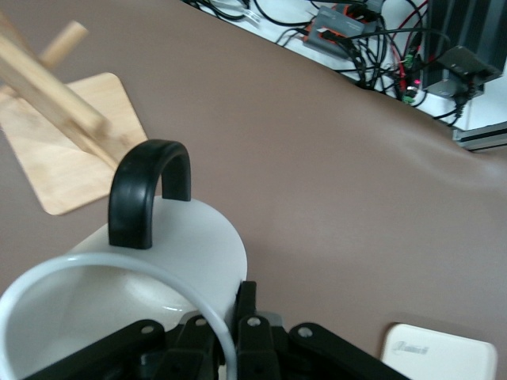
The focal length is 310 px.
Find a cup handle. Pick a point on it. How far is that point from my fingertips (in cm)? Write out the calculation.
Where the fingertips would meet: at (236, 309), depth: about 16.4 cm
Cup handle: at (155, 157), depth: about 11.9 cm
Forward = object depth - fingertip depth = 11.9 - 16.4 = -4.5 cm
Right of the fingertips: about -2.9 cm
Down from the fingertips: about -7.6 cm
Total distance = sqrt(forward^2 + right^2 + down^2) = sqrt((-4.5)^2 + (-2.9)^2 + (-7.6)^2) = 9.3 cm
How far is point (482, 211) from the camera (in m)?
0.698
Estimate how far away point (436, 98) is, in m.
0.675
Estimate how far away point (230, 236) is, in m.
0.163
